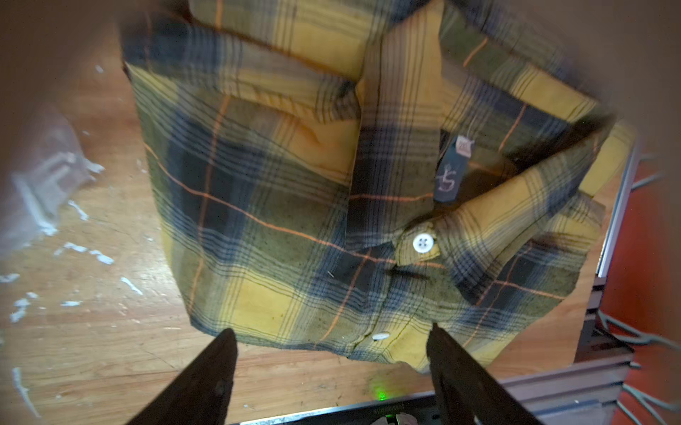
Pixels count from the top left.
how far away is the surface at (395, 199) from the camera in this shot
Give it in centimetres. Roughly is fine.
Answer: Looks like 14 centimetres.
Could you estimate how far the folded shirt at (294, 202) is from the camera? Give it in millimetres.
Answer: I'd say 140 millimetres.
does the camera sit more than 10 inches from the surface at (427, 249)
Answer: nope
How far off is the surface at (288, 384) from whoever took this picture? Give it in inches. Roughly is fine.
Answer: 9 inches or so.
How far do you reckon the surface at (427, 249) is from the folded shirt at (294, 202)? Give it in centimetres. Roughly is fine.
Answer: Straight line: 9 centimetres.
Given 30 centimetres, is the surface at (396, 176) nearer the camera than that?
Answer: yep
